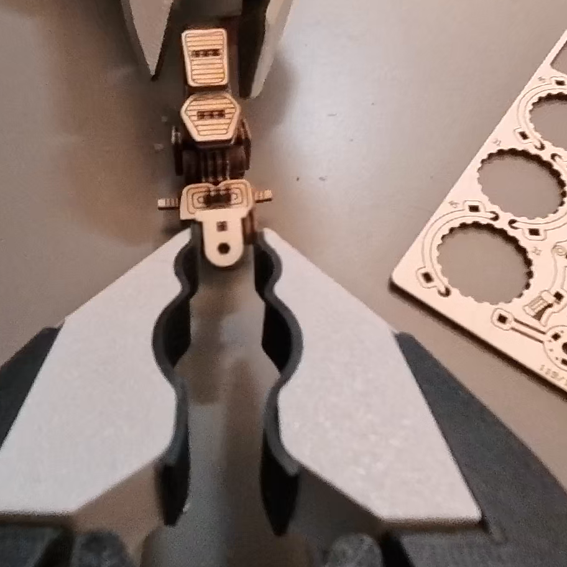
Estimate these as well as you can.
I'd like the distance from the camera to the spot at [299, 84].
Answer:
The depth is 9.0 inches.
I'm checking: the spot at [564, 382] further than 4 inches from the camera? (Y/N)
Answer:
Y.
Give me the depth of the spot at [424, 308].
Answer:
It's about 7.3 inches away.
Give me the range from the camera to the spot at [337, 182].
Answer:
I'd estimate 8.1 inches.
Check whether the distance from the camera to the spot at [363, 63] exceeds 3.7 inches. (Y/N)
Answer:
Y.
